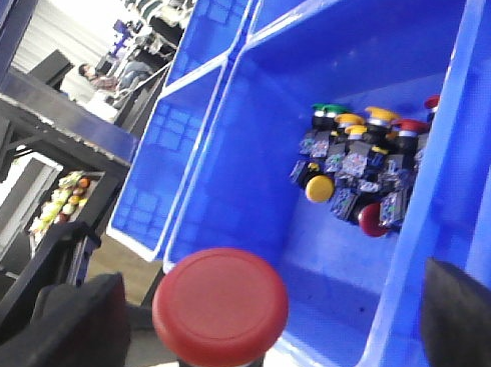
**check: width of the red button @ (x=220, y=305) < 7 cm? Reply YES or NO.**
YES

